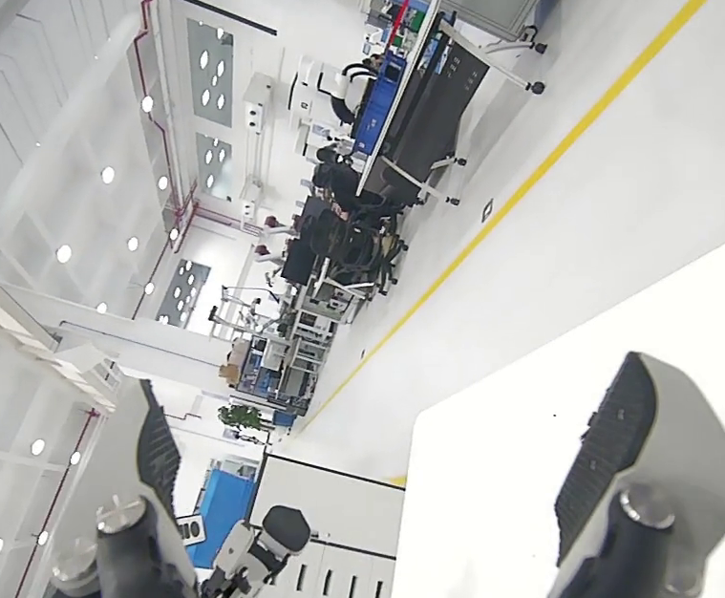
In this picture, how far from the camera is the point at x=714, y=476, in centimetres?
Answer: 9.1 centimetres
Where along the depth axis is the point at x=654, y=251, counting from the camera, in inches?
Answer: 59.7 inches
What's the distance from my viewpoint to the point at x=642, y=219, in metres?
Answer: 1.630 metres
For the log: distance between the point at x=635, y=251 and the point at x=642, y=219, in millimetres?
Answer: 117 millimetres
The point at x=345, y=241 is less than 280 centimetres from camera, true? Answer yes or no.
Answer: no
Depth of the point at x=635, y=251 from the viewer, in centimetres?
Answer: 161.4 centimetres
